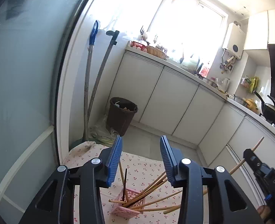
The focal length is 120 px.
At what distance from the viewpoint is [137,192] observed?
11.77 inches

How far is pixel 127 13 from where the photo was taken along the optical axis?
0.608 m

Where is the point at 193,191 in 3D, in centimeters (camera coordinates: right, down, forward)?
(3.0, 4.4, 4.8)

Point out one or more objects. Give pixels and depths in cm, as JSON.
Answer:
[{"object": "small pink lattice plastic basket", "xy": [127, 205], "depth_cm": 27.7}, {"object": "cherry-print cloth", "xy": [142, 169], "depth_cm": 50.5}]

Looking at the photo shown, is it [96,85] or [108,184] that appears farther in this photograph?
[96,85]

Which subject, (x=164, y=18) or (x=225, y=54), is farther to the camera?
(x=164, y=18)

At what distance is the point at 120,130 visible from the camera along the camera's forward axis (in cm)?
103.4

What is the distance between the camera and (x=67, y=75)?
253 millimetres

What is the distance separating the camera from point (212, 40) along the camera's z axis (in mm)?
1310

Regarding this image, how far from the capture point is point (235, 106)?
0.856m

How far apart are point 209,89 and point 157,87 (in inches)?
21.76

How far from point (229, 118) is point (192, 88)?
515 mm

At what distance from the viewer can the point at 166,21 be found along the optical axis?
54.62 inches

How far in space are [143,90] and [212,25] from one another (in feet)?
5.437

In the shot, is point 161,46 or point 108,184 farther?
point 161,46

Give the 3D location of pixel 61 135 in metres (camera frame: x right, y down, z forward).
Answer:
(-0.250, 0.079, 0.321)

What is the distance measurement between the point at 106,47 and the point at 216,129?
1.295 metres

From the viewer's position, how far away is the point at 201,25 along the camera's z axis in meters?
1.273
